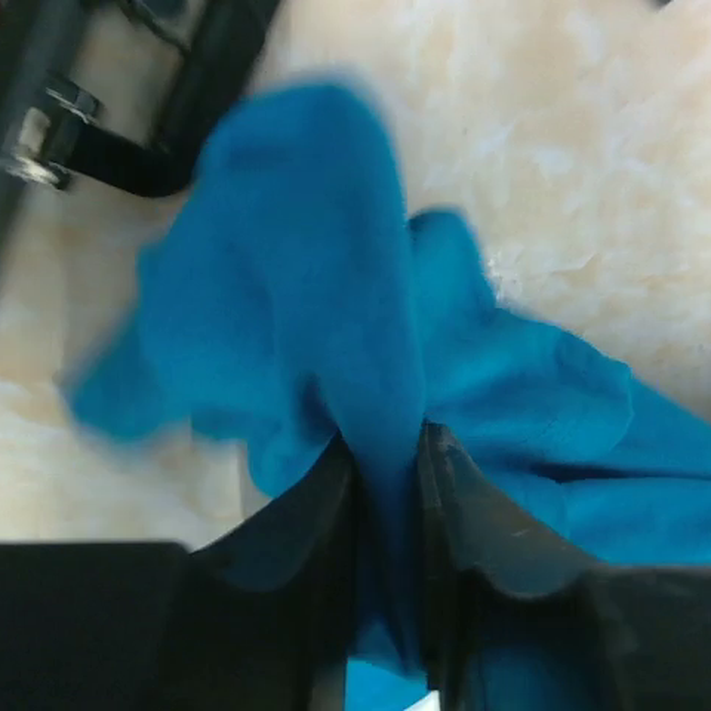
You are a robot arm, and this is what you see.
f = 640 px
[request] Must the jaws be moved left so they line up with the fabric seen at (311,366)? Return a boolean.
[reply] True
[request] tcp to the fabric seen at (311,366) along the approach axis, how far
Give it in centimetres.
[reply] ~0.8 cm.
